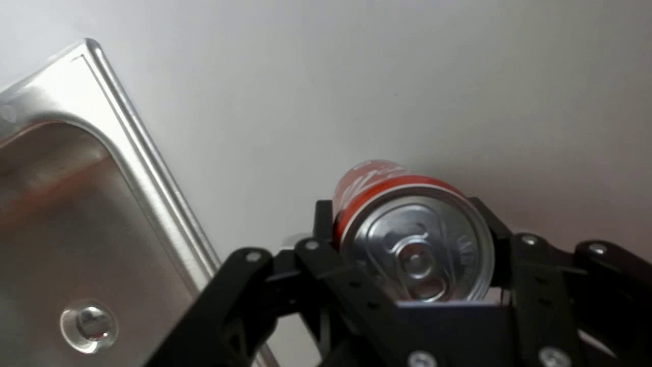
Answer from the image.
Question: distance from camera to the round drain at [89, 325]? Tell me briefly.
Answer: Roughly 0.302 metres from the viewpoint.

Question: The can at [418, 245] or the point at [138, 338]: which one is farther away from the camera? Tell me briefly.
Answer: The point at [138, 338].

Question: quick q: the point at [352, 328] under 0.04 metres from the cam?
Answer: no

Question: What is the distance between the point at [138, 338] and the round drain at [89, 325], measured point to point? Answer in a sentence.
Answer: I get 0.041 metres.

Question: What depth does the camera see the point at [569, 349] at? Tell me briefly.
Answer: Roughly 0.073 metres.

